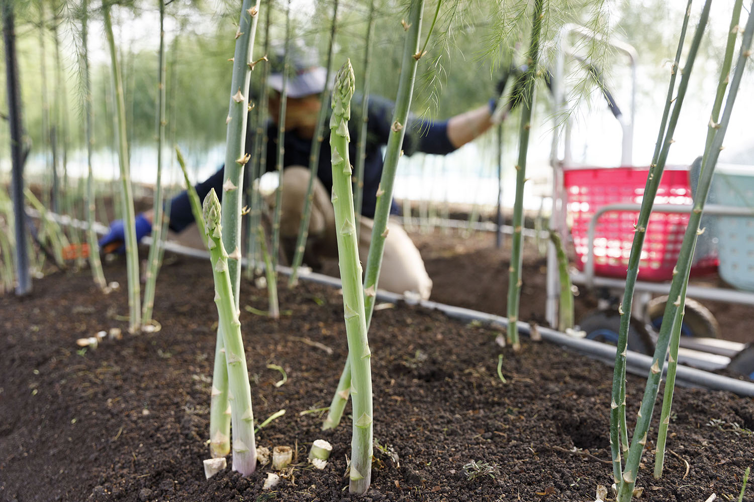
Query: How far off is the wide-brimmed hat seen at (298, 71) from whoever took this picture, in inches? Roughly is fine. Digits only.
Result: 65
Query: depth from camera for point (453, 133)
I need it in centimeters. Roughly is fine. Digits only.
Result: 155
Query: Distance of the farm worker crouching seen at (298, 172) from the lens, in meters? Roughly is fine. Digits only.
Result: 1.80
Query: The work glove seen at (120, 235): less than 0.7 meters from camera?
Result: No
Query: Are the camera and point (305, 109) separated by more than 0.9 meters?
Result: Yes
